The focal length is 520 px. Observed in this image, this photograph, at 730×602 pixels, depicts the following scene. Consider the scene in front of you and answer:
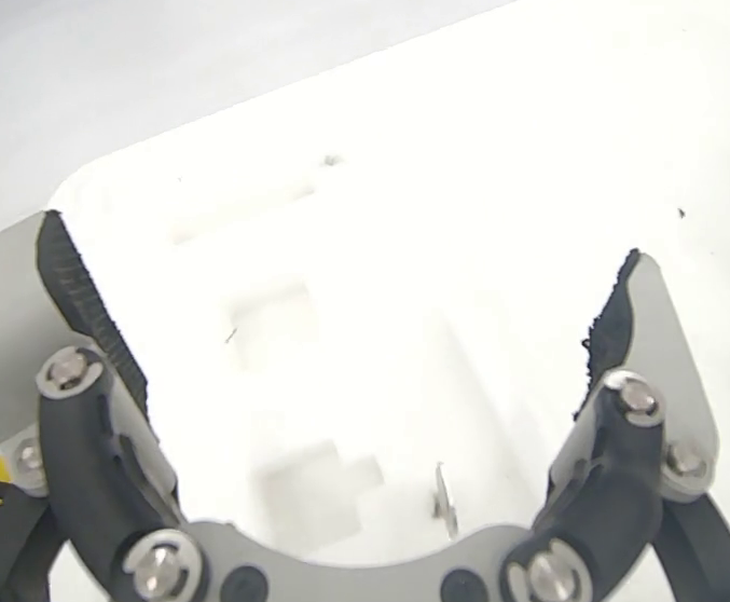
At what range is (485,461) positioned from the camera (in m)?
0.264

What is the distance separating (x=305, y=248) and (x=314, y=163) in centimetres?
6.4

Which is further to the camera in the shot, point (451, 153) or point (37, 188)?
point (37, 188)

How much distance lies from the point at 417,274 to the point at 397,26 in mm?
1304

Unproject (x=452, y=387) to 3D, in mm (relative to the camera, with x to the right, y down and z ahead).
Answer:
(46, 46, 283)

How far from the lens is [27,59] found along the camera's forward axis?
5.198 ft

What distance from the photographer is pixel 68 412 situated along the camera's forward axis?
82 millimetres

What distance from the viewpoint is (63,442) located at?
7.9 cm

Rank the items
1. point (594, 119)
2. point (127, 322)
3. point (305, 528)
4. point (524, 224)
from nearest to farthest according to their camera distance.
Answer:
point (305, 528) < point (127, 322) < point (524, 224) < point (594, 119)

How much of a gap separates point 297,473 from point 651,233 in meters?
0.242

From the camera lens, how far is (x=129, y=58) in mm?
1503

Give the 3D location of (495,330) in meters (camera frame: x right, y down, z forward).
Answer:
(0.073, 0.016, 0.294)

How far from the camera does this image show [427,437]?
24.5cm

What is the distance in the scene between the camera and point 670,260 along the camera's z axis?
11.66 inches

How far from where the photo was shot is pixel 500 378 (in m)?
0.282

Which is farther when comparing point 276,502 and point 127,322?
point 127,322

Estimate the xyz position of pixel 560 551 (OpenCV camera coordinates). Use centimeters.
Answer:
(2.3, 3.0, 6.5)

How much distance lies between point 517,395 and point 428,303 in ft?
0.225

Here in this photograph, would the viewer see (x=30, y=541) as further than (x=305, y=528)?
No

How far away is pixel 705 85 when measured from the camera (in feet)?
1.140

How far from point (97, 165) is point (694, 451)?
14.24 inches

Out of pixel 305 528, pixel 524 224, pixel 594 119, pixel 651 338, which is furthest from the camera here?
pixel 594 119

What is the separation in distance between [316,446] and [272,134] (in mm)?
200
